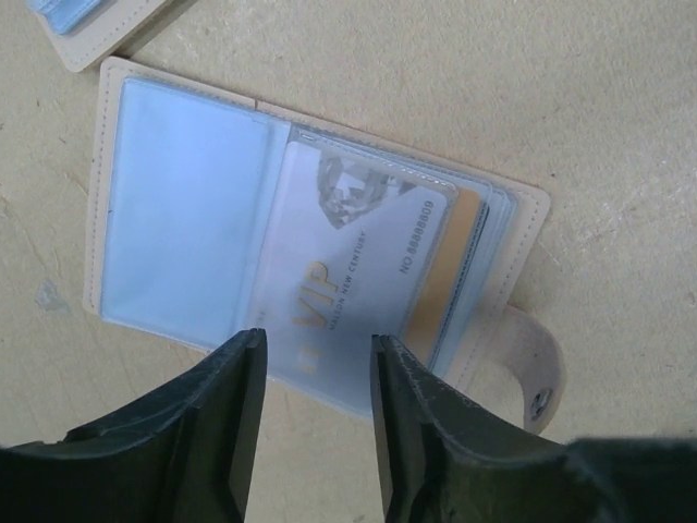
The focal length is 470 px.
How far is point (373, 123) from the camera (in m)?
0.155
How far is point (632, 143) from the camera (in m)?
0.139
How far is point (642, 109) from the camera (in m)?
0.136
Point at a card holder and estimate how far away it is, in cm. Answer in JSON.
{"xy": [256, 204], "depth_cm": 16.1}
